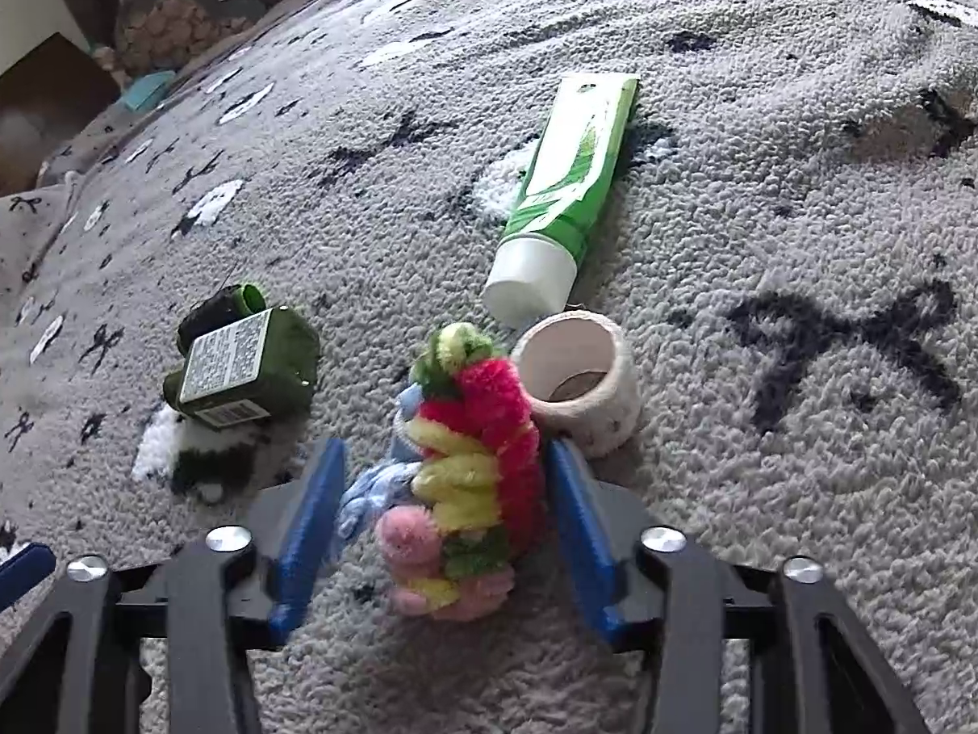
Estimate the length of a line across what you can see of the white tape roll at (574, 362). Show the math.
True span ≈ 3.9 cm
Edges: (556, 315), (607, 452)
Span in pixels = sqrt((607 - 556)^2 + (452 - 315)^2) = 146 px
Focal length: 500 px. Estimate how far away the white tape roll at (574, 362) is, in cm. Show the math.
Depth = focal length * true span / span in pixels = 500 * 3.9 / 146 = 13.4 cm
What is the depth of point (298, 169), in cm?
33.3
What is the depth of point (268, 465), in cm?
18.3
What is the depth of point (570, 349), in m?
0.134
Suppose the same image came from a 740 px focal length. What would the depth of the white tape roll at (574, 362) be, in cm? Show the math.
Depth = focal length * true span / span in pixels = 740 * 3.9 / 146 = 19.8 cm
